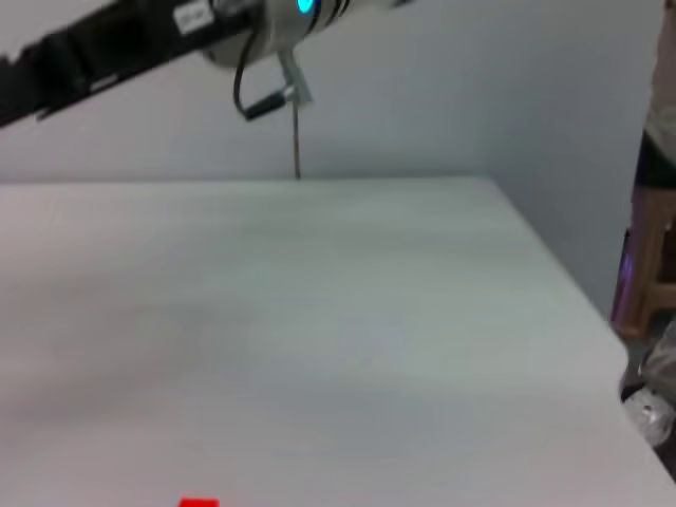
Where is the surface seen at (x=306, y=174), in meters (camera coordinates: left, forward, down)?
(0.029, 0.753, -0.097)

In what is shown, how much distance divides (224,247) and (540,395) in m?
0.305

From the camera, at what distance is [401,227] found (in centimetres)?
59.2

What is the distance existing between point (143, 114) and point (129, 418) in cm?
48.0

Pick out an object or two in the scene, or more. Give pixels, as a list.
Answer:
- red block (198,501)

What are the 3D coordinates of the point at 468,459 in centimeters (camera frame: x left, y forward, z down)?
(-6.4, 30.4, 9.5)

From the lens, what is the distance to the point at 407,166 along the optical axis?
2.454ft

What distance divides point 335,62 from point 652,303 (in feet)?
4.817

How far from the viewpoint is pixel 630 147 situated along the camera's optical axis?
28.93 inches

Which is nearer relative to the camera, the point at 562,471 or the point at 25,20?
the point at 562,471

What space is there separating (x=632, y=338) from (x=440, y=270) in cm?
152.6

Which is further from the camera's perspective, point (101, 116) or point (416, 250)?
point (101, 116)

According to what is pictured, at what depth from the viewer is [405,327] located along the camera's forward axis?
1.377 feet

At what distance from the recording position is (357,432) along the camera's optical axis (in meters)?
0.324

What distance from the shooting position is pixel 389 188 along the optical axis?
705 millimetres

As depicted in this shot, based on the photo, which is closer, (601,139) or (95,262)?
(95,262)

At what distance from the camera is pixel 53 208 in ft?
2.184

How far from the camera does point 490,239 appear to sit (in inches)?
22.00
